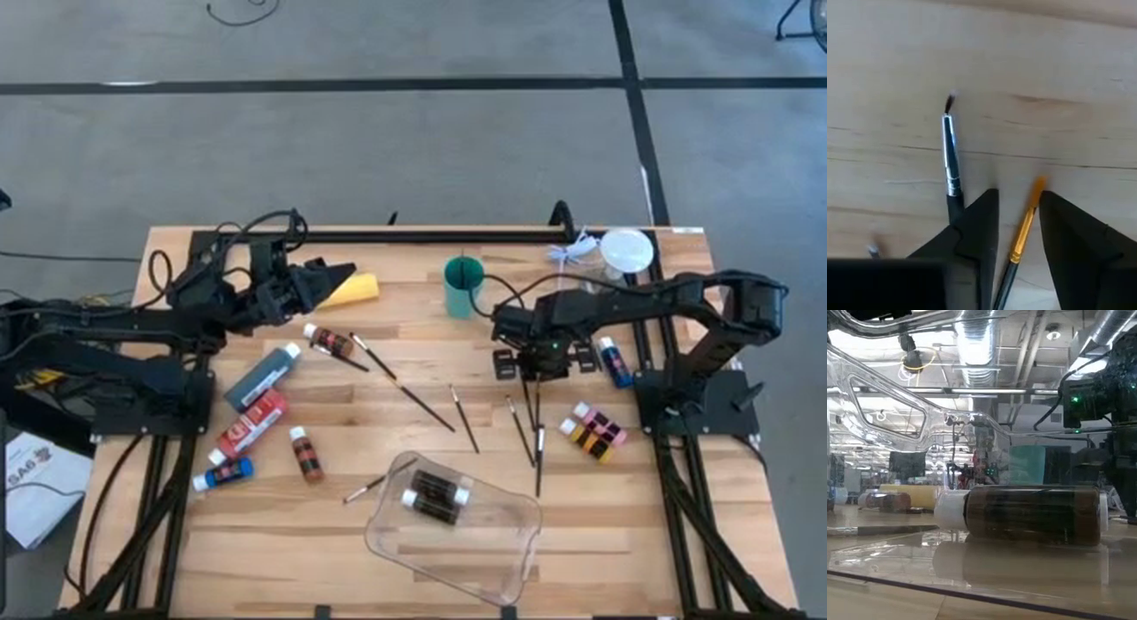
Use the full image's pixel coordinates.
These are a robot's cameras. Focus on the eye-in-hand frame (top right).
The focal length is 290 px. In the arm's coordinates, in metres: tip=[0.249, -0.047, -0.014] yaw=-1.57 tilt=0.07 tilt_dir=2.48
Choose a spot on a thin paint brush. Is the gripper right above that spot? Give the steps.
Thin paint brush: at (1021, 230)
Where the gripper would land: (1020, 199)
Error right in the picture ≈ 0.001 m
Error up in the picture ≈ -0.015 m
Picture right, in the arm's axes = (cos(yaw), sin(yaw)) = (cos(-1.57), sin(-1.57)) = (0.001, -1.000)
Picture up, in the arm's axes = (-sin(yaw), cos(yaw)) = (1.000, 0.001)
Move = error right × picture right + error up × picture up = 0.001 × (0.001, -1.000) + (-0.015) × (1.000, 0.001) = (-0.015, -0.001) m
Target = tip + move = (0.249, -0.047) + (-0.015, -0.001) = (0.234, -0.048) m
Length of the move = √((-0.015)² + (-0.001)²) = 0.015 m
Lined up (within 0.02 m)? 0.015 < 0.02, so yes
